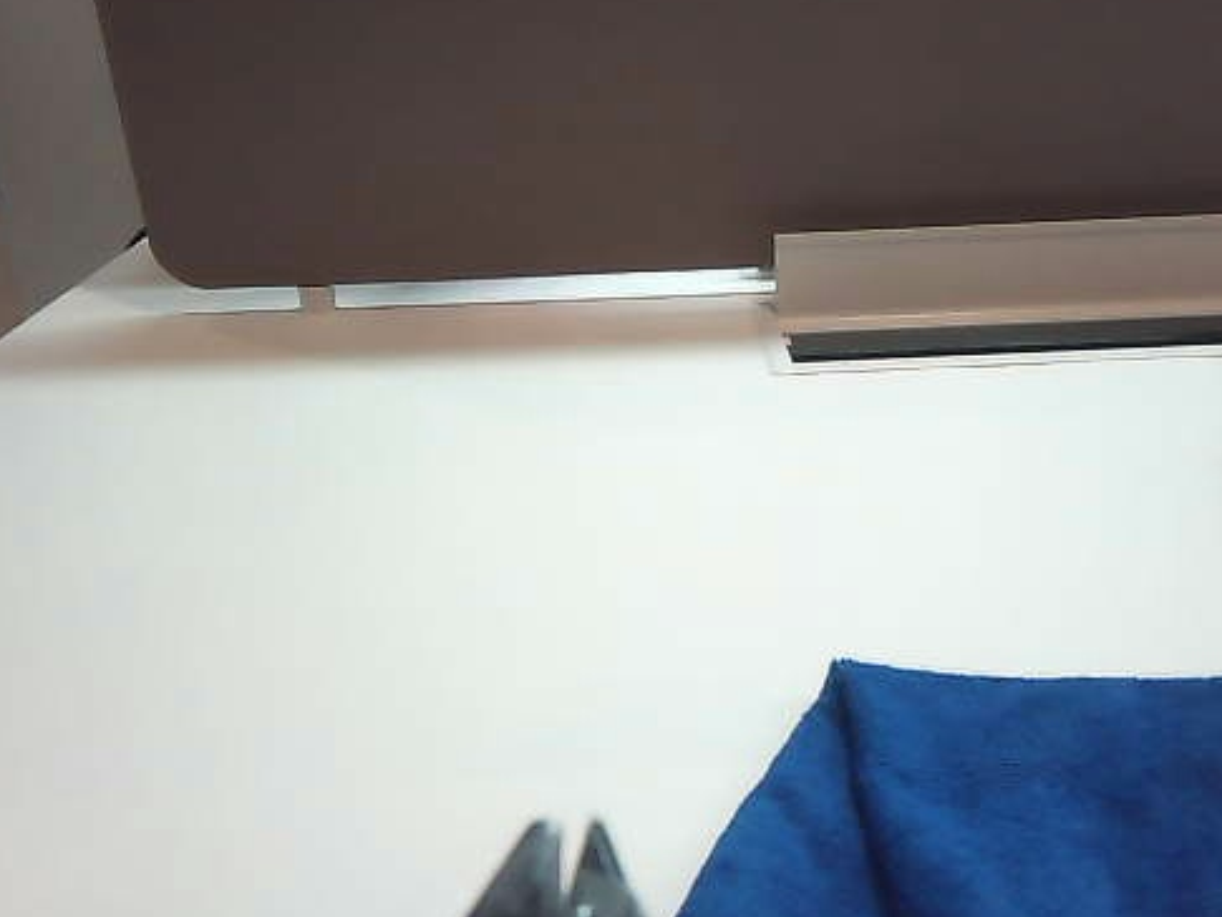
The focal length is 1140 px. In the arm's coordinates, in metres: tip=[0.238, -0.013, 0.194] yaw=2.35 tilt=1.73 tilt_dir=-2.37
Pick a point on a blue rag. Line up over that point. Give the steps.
Blue rag: at (1087, 835)
Where the gripper would land: below the image
Gap right in the image ≈ 0.112 m
Gap up in the image ≈ 0.183 m
Image right, in the arm's axes = (cos(yaw), sin(yaw)) = (cos(2.35), sin(2.35)) = (-0.703, 0.711)
Image up, in the arm's axes = (-sin(yaw), cos(yaw)) = (-0.711, -0.703)
Move = gap right × image right + gap up × image up = 0.112 × (-0.703, 0.711) + 0.183 × (-0.711, -0.703) = (-0.209, -0.049) m
Target = tip + move = (0.238, -0.013) + (-0.209, -0.049) = (0.029, -0.062) m
Length of the move = √((-0.209)² + (-0.049)²) = 0.215 m
Lined up before the move (within 0.02 m)? 0.215 ≥ 0.02, so no
